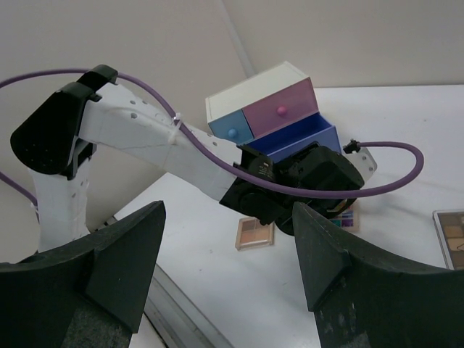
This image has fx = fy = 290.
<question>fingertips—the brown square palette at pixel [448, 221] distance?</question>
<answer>37.5 cm in a straight line.</answer>
